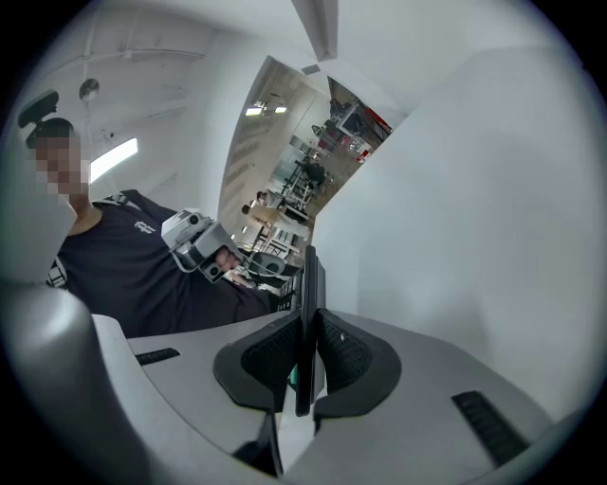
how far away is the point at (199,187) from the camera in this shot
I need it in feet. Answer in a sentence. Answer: I'd say 7.0ft.
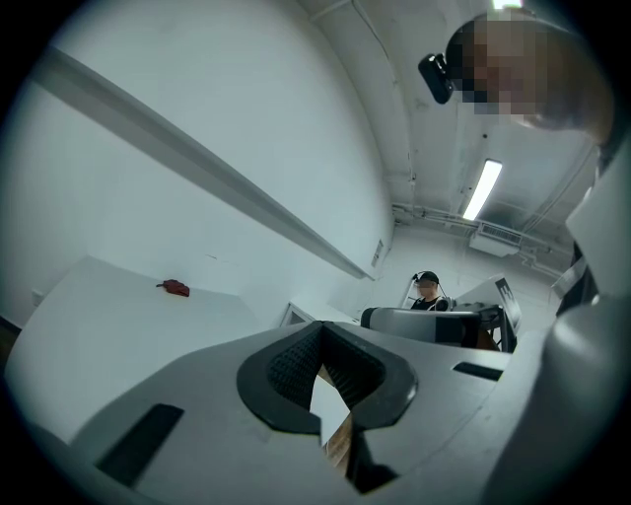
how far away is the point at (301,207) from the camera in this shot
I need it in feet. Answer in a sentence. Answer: I'd say 3.3ft.
